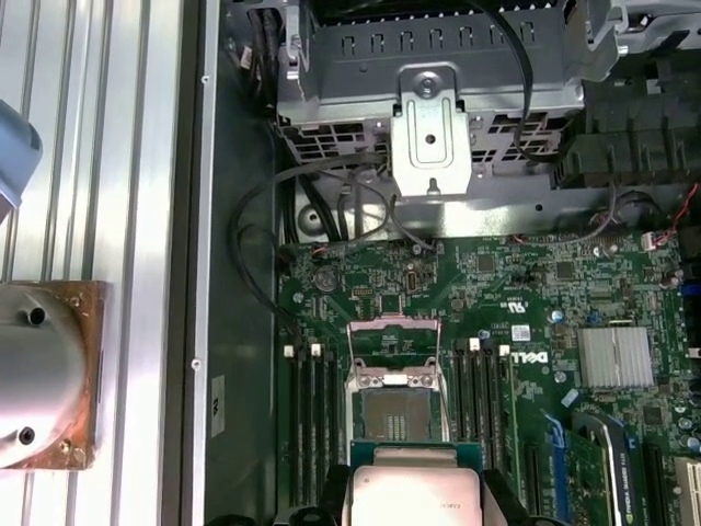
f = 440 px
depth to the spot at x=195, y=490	7.3 in
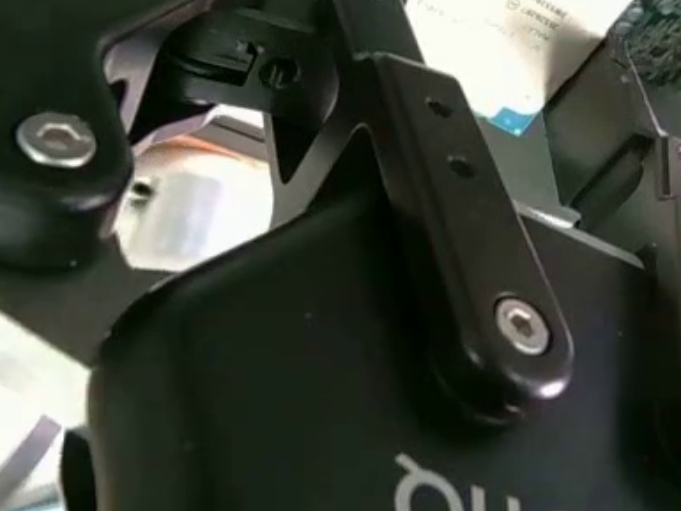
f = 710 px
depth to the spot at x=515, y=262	2.6 in
